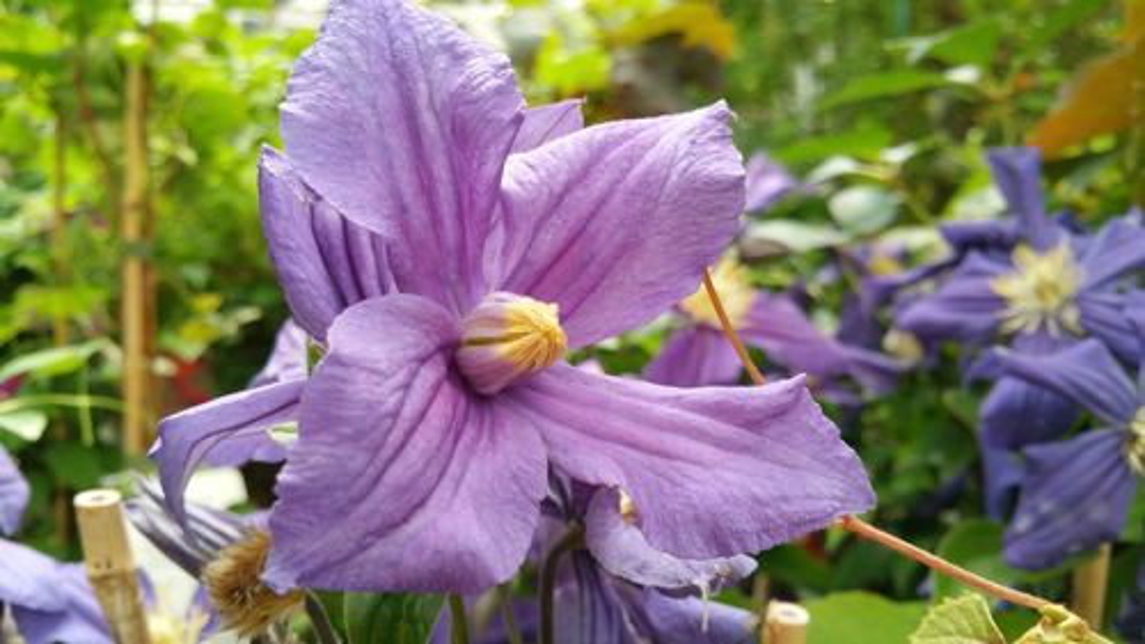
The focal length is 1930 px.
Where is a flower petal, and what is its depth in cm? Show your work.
Location: (699, 457)
Edge pixels: (502, 397), (873, 498)
Size in pixels = √((873 − 502)² + (498 − 397)²) = 385 px
True size ≈ 5.0 cm
Depth = focal length × true size ÷ size in pixels = 1930 × 5.0 ÷ 385 = 25.1 cm
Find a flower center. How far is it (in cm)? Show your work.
Location: (509, 340)
Edge pixels: (461, 367), (557, 315)
Size in pixels = √((557 − 461)² + (367 − 315)²) = 109 px
True size ≈ 1.5 cm
Depth = focal length × true size ÷ size in pixels = 1930 × 1.5 ÷ 109 = 26.6 cm
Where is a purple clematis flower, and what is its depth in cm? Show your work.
Location: (761, 331)
Edge pixels: (676, 331), (903, 365)
Size in pixels = √((903 − 676)² + (365 − 331)²) = 230 px
True size ≈ 5.5 cm
Depth = focal length × true size ÷ size in pixels = 1930 × 5.5 ÷ 230 = 46.2 cm
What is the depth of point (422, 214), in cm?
25.7
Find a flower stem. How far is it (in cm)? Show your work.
Location: (864, 525)
Edge pixels: (704, 273), (1033, 608)
Size in pixels = √((1033 − 704)² + (608 − 273)²) = 470 px
True size ≈ 6.6 cm
Depth = focal length × true size ÷ size in pixels = 1930 × 6.6 ÷ 470 = 27.1 cm
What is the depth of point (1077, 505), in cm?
35.4
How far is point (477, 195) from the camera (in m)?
0.259
